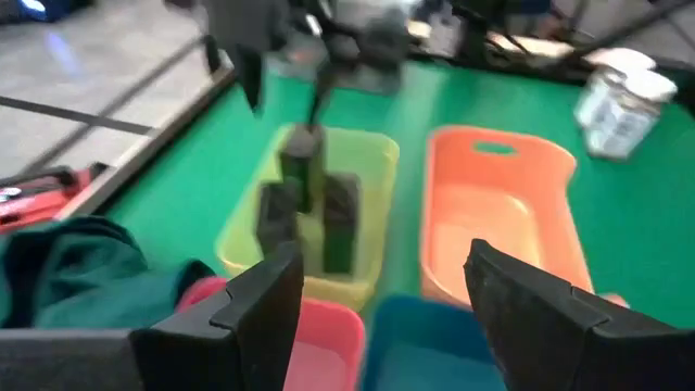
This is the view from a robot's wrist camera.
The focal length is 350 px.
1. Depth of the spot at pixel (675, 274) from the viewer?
353mm.
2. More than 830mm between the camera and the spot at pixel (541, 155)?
No.
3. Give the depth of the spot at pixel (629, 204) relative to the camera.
419mm.
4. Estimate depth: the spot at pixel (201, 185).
416mm.
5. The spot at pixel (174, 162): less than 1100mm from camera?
Yes.
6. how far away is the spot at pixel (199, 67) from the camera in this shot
2429mm.
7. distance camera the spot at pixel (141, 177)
420mm.
